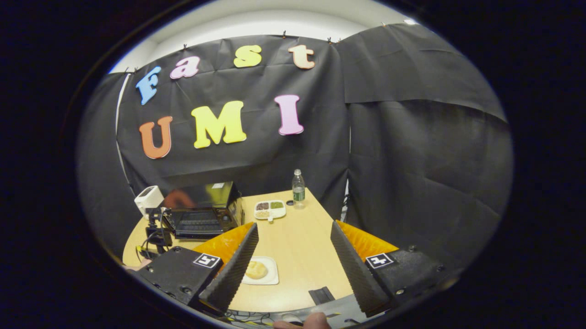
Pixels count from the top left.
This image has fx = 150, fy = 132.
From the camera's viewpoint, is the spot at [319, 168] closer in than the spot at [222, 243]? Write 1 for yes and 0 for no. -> 0
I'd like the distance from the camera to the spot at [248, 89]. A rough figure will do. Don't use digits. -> eight hundred twenty-five millimetres
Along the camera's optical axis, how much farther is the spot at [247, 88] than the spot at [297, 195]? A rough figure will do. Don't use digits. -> one hundred forty-one millimetres
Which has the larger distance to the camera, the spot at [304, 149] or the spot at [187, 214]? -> the spot at [304, 149]
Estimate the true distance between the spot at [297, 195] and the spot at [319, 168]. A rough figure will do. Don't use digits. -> four hundred thirty-three millimetres
